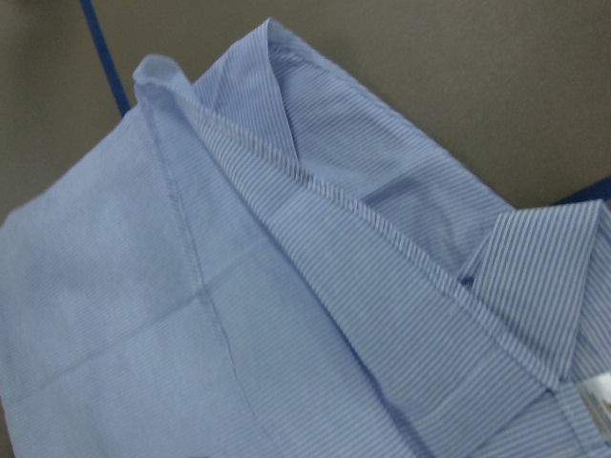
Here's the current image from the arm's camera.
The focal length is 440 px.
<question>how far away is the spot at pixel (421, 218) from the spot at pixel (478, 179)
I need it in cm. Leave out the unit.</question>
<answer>3</answer>
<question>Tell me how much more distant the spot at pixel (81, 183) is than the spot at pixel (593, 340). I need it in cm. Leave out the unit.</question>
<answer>13</answer>
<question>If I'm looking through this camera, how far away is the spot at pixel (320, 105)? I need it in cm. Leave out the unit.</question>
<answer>26</answer>
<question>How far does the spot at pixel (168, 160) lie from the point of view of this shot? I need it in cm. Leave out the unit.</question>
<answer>30</answer>
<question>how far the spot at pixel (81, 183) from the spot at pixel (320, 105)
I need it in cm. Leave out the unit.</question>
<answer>19</answer>
